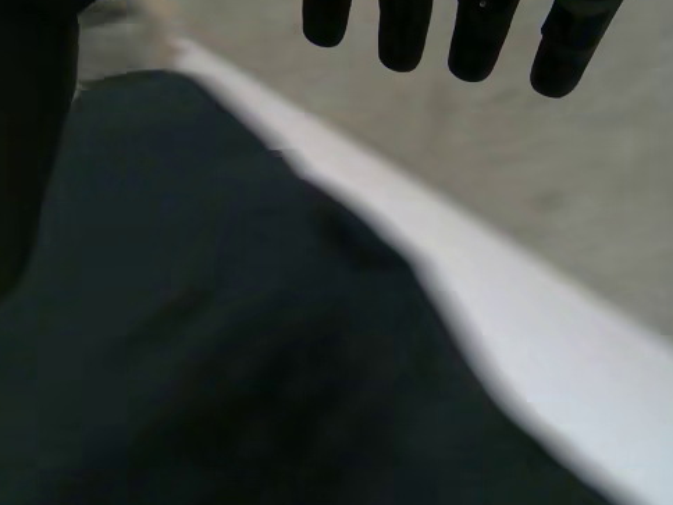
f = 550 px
Please report the distance between the lens and the spot at pixel x=116, y=49. Round it.

The camera is separated from the spot at pixel x=116, y=49 by 0.51 metres.

Which has the larger distance to the camera, the spot at pixel x=633, y=423 or the spot at pixel x=598, y=238?

When the spot at pixel x=633, y=423 and the spot at pixel x=598, y=238 are compared by camera distance, the farther is the spot at pixel x=598, y=238.

What distance is the spot at pixel x=526, y=27 from the camera at? Round it.

Seen from the camera, the spot at pixel x=526, y=27 lies at a depth of 0.66 metres.

